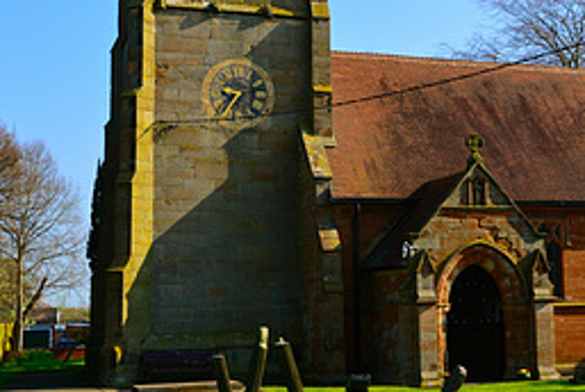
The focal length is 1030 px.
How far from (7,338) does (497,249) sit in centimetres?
3759

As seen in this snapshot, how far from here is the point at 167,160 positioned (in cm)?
2850

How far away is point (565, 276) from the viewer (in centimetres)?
2800

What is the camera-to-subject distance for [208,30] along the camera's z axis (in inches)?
1150

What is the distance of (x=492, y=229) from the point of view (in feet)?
83.0

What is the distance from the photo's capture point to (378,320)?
86.4ft

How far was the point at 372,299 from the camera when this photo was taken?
2702 cm

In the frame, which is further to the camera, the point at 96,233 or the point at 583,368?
the point at 96,233

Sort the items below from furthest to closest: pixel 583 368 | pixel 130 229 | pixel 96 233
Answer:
pixel 96 233 → pixel 130 229 → pixel 583 368

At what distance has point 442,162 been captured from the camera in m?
28.8

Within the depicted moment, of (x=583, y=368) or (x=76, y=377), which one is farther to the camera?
(x=76, y=377)

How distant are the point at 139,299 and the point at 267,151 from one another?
17.3 ft

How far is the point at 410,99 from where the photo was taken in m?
31.0

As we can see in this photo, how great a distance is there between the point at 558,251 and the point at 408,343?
6317 mm

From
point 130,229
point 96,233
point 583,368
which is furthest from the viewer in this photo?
point 96,233

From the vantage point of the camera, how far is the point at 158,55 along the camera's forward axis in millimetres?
28743

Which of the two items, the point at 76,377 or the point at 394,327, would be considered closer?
the point at 394,327

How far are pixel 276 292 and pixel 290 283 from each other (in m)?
0.45

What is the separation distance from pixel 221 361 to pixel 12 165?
1154 inches

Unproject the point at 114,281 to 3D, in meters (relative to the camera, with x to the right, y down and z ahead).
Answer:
(-4.51, 2.17, 27.72)

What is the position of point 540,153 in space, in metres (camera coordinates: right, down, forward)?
(7.25, -1.22, 29.59)

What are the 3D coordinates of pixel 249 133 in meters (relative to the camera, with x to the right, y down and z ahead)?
(-1.17, -1.76, 29.18)

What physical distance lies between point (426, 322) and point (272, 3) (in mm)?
10827
